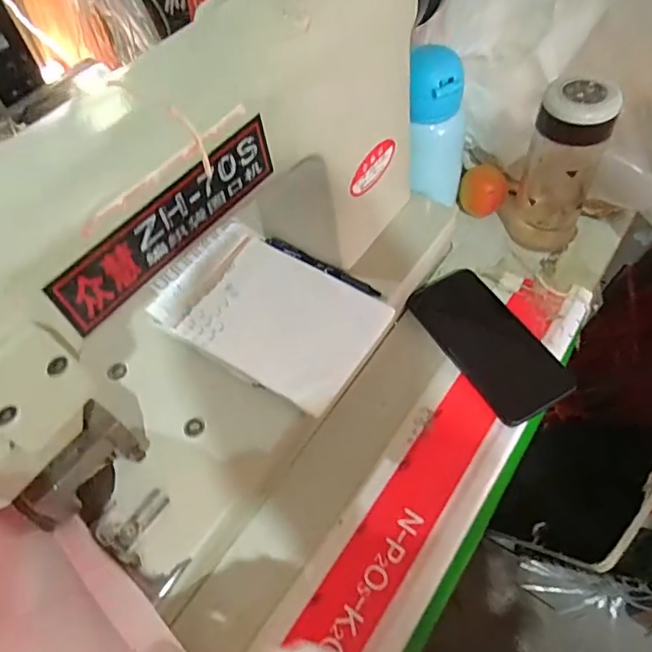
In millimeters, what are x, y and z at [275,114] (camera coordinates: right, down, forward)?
(-33, -139, 350)

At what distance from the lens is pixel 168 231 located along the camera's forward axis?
1.028ft

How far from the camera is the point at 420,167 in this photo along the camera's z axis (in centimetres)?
55.8

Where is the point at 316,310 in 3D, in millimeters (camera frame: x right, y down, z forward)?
(-8, -15, 492)

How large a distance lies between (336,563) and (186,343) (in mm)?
228

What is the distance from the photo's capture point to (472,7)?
0.612 m

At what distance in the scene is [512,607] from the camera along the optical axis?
965 millimetres

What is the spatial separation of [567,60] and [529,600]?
889 mm

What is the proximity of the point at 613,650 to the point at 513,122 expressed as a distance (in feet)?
2.975

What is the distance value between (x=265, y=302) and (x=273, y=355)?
0.195 feet

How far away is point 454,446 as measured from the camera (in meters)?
0.465

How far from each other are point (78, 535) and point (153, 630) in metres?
0.095

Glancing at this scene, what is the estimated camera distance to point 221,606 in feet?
1.353

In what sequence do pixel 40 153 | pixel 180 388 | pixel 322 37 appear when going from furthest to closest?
pixel 180 388 → pixel 322 37 → pixel 40 153

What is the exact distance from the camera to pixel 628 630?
0.933 metres

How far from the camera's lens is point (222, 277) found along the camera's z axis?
1.720 feet

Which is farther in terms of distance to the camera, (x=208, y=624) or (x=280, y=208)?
(x=280, y=208)

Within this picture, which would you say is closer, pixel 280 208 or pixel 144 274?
pixel 144 274

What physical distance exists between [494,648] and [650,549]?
0.363 metres

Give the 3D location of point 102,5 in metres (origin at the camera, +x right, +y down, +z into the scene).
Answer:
(-0.546, -0.783, 1.299)

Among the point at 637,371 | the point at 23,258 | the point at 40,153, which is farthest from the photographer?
the point at 637,371

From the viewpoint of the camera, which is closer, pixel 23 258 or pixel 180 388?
pixel 23 258

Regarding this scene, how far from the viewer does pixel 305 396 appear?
44.5cm
